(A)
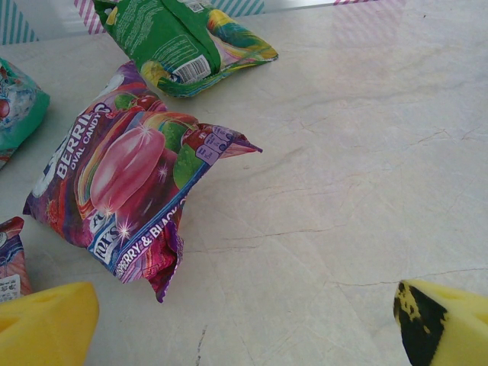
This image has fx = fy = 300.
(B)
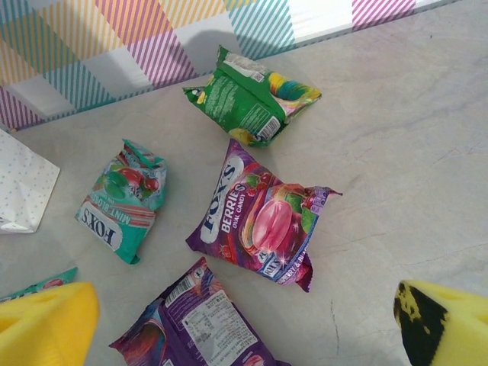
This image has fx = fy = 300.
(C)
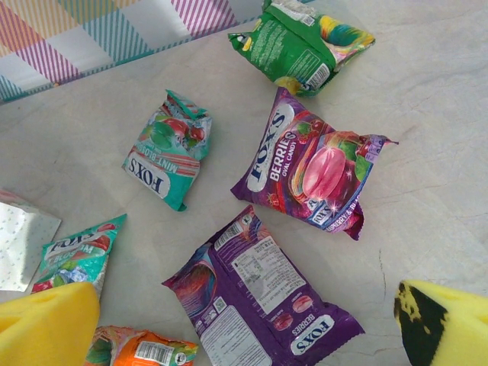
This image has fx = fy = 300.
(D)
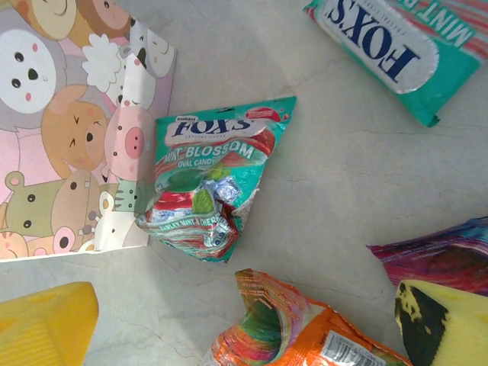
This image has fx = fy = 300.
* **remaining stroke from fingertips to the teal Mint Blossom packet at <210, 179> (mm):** 119
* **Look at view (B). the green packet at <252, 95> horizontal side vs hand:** right
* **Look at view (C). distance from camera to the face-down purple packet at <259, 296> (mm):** 277
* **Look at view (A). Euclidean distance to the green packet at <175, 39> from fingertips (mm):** 238
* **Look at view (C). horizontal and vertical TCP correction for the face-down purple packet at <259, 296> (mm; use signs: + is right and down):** [16, 144]
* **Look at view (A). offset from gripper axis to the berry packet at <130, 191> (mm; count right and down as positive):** [-57, -3]
